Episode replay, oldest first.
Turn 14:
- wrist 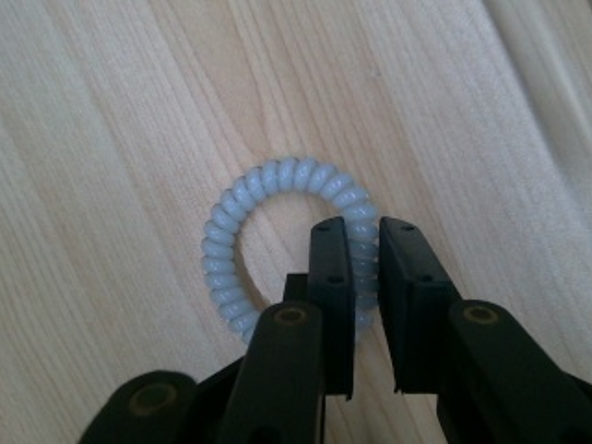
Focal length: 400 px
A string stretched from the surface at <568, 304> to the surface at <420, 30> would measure 9 centimetres.
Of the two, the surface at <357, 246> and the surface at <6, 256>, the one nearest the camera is the surface at <357, 246>.
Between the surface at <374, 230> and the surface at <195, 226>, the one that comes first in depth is the surface at <374, 230>.
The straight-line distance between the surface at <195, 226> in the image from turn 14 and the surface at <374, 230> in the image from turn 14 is 5 centimetres.
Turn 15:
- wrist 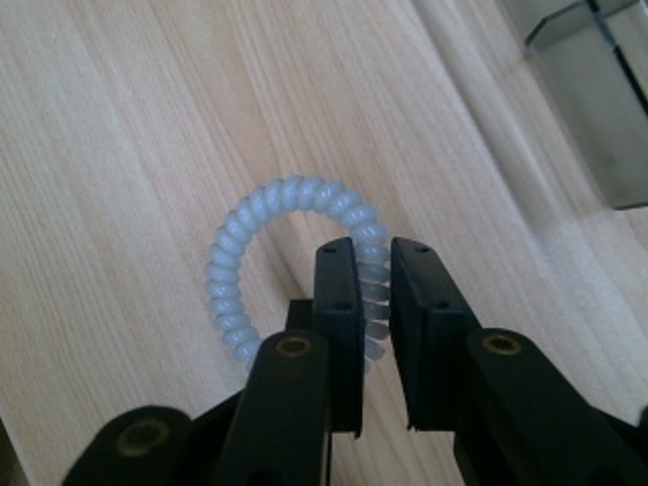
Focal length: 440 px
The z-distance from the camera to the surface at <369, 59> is 15 centimetres.
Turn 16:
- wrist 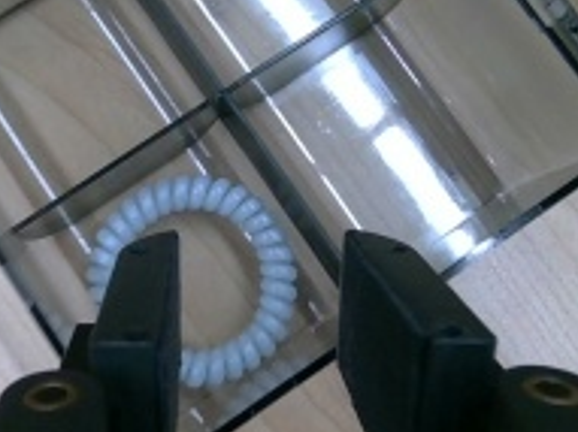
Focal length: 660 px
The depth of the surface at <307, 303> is 18 centimetres.
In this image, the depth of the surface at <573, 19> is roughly 15 centimetres.
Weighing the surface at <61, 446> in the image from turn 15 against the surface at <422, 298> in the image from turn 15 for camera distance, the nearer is the surface at <422, 298> in the image from turn 15.
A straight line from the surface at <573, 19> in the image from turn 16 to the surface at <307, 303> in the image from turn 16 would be 9 centimetres long.
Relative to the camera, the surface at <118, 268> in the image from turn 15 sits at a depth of 16 centimetres.
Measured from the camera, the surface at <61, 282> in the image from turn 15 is 16 centimetres away.
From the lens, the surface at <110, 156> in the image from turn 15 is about 16 centimetres away.
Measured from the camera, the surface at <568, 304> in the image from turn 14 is 11 centimetres away.
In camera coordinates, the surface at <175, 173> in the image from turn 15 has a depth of 16 centimetres.
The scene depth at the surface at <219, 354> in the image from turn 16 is 17 centimetres.
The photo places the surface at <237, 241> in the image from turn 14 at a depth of 12 centimetres.
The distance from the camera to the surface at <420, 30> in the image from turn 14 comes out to 11 centimetres.
